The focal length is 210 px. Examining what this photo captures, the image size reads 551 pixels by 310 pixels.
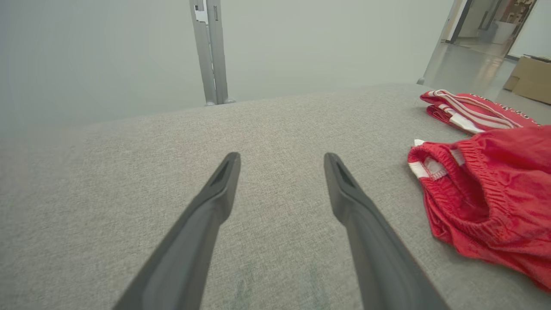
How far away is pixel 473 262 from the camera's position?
16.8cm

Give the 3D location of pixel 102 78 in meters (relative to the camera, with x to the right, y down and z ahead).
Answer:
(-0.444, -0.175, 0.522)

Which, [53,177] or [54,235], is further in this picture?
[53,177]

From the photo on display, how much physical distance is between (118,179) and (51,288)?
10.4 centimetres

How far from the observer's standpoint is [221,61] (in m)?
0.630

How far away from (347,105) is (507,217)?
279mm

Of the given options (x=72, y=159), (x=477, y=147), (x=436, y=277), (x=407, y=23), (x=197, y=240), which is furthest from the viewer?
(x=407, y=23)

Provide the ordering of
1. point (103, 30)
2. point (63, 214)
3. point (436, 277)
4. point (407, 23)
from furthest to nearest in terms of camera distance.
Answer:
point (407, 23), point (103, 30), point (63, 214), point (436, 277)

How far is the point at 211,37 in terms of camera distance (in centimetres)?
58.3

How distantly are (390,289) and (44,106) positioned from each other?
2.534 feet

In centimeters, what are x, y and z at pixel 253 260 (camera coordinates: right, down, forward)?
(-1.7, 8.6, 15.7)

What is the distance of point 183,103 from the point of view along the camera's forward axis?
64.3 cm

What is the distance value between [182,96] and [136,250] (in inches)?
21.84

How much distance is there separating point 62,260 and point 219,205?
16.7cm

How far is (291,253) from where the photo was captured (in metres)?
0.164

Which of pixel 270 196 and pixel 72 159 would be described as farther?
pixel 72 159

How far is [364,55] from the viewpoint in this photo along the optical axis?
81.8 cm

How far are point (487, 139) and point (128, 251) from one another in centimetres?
33.9

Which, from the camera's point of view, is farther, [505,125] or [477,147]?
[505,125]

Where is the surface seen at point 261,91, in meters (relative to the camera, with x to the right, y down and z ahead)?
(-0.052, -0.193, 0.737)

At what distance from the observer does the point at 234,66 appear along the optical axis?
25.79 inches

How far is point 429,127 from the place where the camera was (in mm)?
335

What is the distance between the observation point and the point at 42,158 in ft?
0.787
